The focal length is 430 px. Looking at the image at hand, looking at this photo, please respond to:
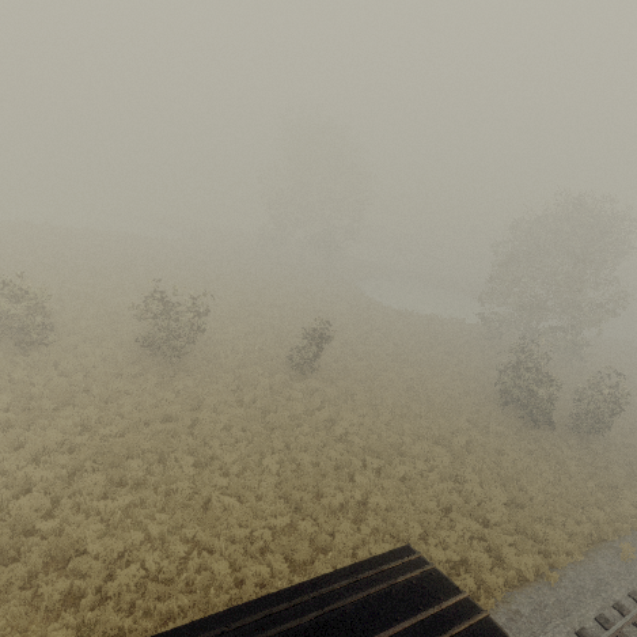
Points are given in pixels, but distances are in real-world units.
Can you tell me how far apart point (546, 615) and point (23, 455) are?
50.5 ft

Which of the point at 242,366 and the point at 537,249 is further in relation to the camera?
the point at 537,249

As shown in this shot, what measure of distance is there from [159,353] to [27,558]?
11886mm

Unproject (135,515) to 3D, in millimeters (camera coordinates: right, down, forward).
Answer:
(-4924, 5381, 12319)

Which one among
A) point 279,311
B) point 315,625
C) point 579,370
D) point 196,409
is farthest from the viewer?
point 579,370

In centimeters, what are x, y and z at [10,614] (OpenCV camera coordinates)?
(-624, 607, 948)

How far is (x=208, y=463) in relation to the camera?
15.1 m

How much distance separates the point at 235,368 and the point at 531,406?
16070mm

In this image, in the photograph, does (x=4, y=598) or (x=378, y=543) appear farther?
(x=378, y=543)

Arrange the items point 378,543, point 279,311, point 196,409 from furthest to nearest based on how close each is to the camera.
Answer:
point 279,311
point 196,409
point 378,543

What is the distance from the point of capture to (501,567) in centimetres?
1308

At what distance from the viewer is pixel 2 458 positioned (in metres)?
13.4

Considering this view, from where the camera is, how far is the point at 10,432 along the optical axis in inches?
569

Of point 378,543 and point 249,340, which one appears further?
point 249,340

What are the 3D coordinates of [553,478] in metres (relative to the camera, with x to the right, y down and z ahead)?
(10.50, 7.16, 18.34)

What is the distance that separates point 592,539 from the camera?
593 inches

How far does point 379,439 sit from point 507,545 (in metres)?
6.62

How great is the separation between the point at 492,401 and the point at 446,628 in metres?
23.1

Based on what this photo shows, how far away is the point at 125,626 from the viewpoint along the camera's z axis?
9253 millimetres

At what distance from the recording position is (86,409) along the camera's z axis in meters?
15.8

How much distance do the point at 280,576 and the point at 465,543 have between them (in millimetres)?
6174
